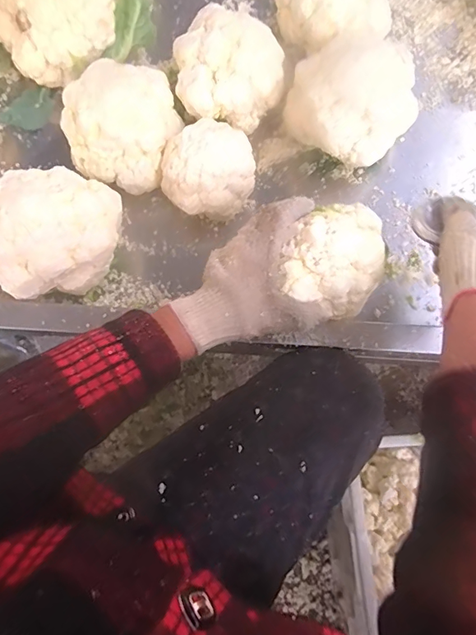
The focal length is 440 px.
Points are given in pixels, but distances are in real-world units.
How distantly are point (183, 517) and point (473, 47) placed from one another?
2.585ft

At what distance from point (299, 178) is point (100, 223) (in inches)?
11.38

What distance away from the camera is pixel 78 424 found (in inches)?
14.34

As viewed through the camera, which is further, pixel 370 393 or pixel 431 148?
pixel 431 148

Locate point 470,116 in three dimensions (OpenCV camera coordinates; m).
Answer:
(0.352, -0.304, 0.655)

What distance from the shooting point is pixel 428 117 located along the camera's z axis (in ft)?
2.141

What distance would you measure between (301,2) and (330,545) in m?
0.899

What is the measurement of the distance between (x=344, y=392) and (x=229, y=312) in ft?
0.455

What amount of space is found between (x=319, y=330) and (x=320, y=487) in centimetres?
16.5

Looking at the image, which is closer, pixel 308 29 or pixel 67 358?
pixel 67 358

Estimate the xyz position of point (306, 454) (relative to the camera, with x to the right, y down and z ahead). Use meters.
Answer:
(0.067, 0.132, 0.430)

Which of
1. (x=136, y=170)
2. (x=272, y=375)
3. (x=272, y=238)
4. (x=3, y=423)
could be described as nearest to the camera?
(x=3, y=423)

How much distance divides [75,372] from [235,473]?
0.177 metres

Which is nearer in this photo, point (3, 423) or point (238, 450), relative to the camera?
point (3, 423)

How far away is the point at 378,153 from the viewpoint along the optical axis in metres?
0.578

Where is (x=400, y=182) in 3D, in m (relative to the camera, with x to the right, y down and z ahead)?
(0.233, -0.194, 0.623)

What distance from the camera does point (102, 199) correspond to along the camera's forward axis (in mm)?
517

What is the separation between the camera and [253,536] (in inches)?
16.59

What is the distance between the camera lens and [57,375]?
368 mm

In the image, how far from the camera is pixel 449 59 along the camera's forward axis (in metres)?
0.675

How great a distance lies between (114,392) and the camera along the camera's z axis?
1.251ft

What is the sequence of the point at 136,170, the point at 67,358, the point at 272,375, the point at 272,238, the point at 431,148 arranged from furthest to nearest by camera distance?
the point at 431,148
the point at 136,170
the point at 272,375
the point at 272,238
the point at 67,358

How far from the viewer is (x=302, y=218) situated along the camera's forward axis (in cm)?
43.3
